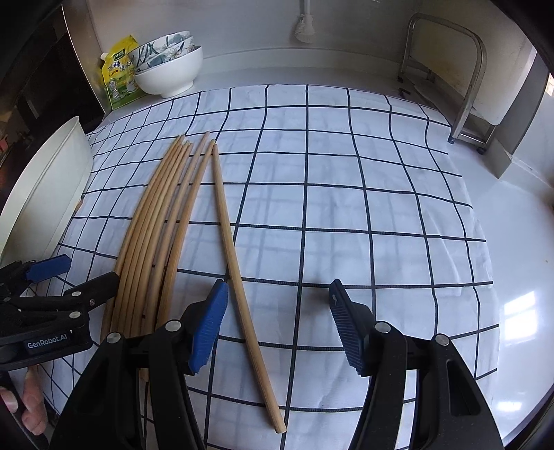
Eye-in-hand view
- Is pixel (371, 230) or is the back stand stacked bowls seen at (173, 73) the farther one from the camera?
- The back stand stacked bowls seen at (173, 73) sits farther back.
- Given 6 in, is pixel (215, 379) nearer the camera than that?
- yes
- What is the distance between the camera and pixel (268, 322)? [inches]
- Around 4.7 in.
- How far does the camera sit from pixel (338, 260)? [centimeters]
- 13.3 cm from the camera.
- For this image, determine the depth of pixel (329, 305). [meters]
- Pixel (329, 305) sits about 0.120 m away.
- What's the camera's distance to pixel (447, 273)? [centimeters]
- Approximately 11.8 cm.
